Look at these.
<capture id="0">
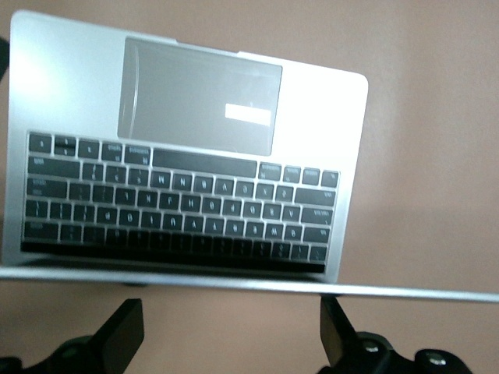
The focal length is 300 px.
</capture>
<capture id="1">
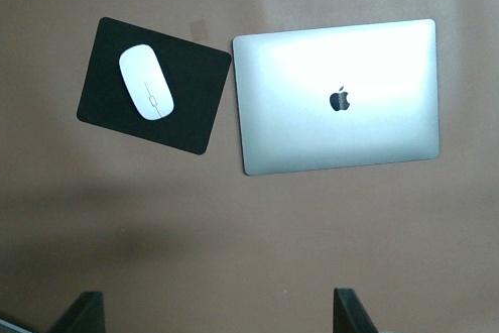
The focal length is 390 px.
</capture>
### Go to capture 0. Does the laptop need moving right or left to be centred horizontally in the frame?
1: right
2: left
1

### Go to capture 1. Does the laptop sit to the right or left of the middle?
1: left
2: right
2

